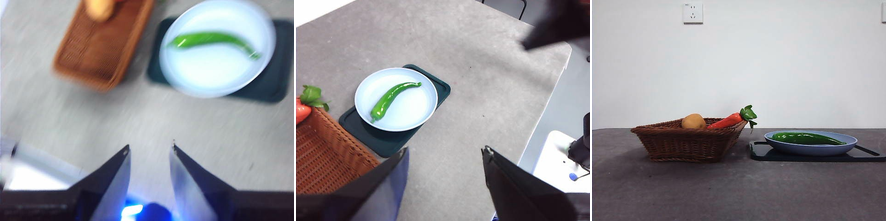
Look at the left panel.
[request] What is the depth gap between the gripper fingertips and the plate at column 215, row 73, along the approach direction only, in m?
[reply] 0.293
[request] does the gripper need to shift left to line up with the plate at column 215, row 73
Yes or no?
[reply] No.
